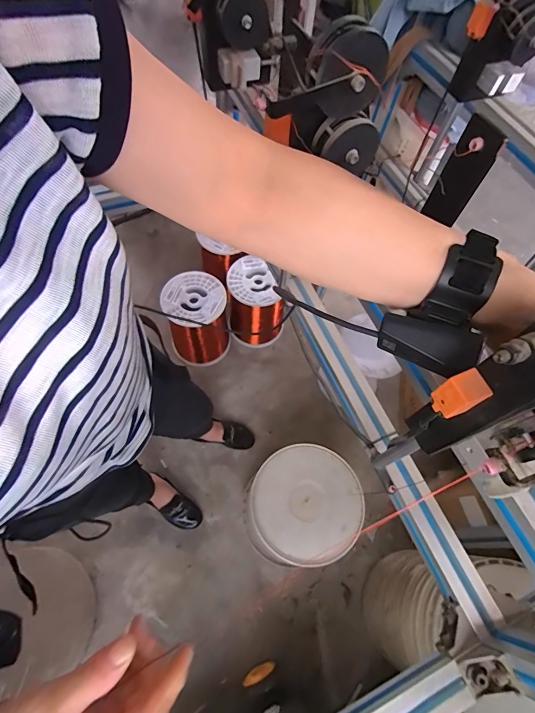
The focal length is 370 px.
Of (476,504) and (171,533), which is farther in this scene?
(171,533)

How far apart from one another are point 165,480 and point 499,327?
1.123 metres

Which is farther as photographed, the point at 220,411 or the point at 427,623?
the point at 220,411

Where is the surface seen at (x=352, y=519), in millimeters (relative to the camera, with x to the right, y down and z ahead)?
(196, 375, 853)

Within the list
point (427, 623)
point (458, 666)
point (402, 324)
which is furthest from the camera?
point (427, 623)

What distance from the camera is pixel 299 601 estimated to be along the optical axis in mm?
1120

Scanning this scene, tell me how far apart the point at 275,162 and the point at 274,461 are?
785mm

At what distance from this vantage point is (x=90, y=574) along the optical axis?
1.147 m

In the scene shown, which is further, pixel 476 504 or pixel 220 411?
pixel 220 411

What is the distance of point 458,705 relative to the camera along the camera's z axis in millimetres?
400

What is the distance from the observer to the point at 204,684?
40.47 inches

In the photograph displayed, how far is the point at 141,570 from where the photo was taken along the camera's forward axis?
1.162 meters

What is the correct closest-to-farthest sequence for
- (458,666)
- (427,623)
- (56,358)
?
1. (56,358)
2. (458,666)
3. (427,623)

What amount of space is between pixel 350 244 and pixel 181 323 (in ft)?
3.156

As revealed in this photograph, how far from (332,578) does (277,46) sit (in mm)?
1288

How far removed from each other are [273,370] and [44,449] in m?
1.227

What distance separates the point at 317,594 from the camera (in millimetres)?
1127

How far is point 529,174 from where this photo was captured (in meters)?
0.549

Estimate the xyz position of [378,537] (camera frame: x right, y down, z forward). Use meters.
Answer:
(0.368, 0.602, 1.233)

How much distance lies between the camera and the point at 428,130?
2.499ft

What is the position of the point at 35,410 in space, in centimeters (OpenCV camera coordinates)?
(-13.9, 3.3, 22.3)

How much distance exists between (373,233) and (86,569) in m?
1.331

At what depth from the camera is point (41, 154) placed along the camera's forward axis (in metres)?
0.178
